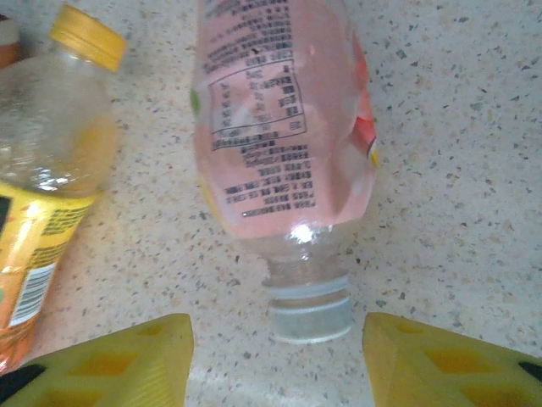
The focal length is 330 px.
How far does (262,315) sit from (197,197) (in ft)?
0.226

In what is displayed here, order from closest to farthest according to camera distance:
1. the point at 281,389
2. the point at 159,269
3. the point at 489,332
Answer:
the point at 489,332 < the point at 281,389 < the point at 159,269

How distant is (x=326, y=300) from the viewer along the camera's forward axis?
110 mm

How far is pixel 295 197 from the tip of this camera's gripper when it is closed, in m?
0.038

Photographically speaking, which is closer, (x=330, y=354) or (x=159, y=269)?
(x=330, y=354)

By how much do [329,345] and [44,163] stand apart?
0.507ft

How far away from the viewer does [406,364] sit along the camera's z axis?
0.066 metres

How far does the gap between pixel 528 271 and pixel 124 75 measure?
0.226 metres

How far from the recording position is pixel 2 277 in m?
0.156

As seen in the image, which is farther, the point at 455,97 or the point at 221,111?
the point at 455,97

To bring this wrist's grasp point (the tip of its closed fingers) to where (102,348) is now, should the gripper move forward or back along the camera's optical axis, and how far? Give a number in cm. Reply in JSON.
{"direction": "back", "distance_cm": 2.3}

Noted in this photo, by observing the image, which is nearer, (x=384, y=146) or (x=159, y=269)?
(x=384, y=146)

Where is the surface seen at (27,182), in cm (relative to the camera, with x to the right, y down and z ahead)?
(-10.9, -1.1, 14.6)

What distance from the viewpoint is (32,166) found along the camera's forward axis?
0.481ft

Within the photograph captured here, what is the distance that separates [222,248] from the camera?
17.1cm

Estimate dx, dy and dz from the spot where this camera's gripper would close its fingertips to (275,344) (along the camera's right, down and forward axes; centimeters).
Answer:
(0.0, 3.2, 6.8)

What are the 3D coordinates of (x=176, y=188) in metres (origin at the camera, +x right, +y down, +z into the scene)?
(-0.052, -0.010, 0.181)

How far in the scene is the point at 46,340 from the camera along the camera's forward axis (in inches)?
7.94

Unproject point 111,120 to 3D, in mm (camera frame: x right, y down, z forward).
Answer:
(-85, -45, 174)

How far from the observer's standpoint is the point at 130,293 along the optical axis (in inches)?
7.30

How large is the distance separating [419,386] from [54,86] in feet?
0.596

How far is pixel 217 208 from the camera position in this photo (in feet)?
0.353

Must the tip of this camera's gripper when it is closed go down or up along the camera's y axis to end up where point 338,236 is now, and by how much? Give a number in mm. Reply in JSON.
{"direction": "up", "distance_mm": 25}

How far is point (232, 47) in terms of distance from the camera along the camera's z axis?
10.5 cm

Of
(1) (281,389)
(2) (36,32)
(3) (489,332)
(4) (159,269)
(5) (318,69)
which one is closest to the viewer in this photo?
(5) (318,69)

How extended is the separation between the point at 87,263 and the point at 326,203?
0.532 ft

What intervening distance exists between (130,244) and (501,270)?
0.182 m
